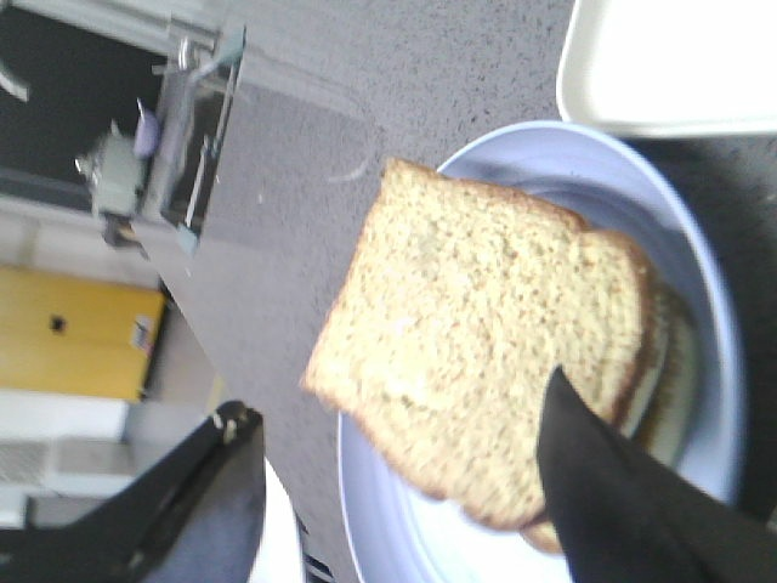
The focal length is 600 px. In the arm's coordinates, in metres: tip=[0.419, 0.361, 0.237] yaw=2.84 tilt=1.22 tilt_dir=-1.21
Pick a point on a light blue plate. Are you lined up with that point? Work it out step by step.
Light blue plate: pixel (408, 537)
Going straight down, the gripper lands at: (758, 483)
Gap right in the image ≈ -0.167 m
Gap up in the image ≈ -0.003 m
Image right, in the arm's axes = (cos(yaw), sin(yaw)) = (cos(2.84), sin(2.84)) = (-0.955, 0.297)
Image up, in the arm's axes = (-sin(yaw), cos(yaw)) = (-0.297, -0.955)
Move = gap right × image right + gap up × image up = -0.167 × (-0.955, 0.297) + (-0.003) × (-0.297, -0.955) = (0.160, -0.047) m
New position = tip + move = (0.419, 0.361) + (0.160, -0.047) = (0.579, 0.314) m
Length of the move = √(0.160² + (-0.047)²) = 0.167 m
Lined up (within 0.02 m)? 0.167 ≥ 0.02, so no
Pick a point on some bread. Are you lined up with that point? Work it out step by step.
Bread: pixel (481, 286)
Going straight down, the gripper lands at: (758, 483)
Gap right in the image ≈ -0.040 m
Gap up in the image ≈ 0.066 m
Image right, in the arm's axes = (cos(yaw), sin(yaw)) = (cos(2.84), sin(2.84)) = (-0.955, 0.297)
Image up, in the arm's axes = (-sin(yaw), cos(yaw)) = (-0.297, -0.955)
Move = gap right × image right + gap up × image up = -0.040 × (-0.955, 0.297) + 0.066 × (-0.297, -0.955) = (0.019, -0.075) m
New position = tip + move = (0.419, 0.361) + (0.019, -0.075) = (0.438, 0.286) m
Length of the move = √(0.019² + (-0.075)²) = 0.077 m
Lined up (within 0.02 m)? 0.077 ≥ 0.02, so no
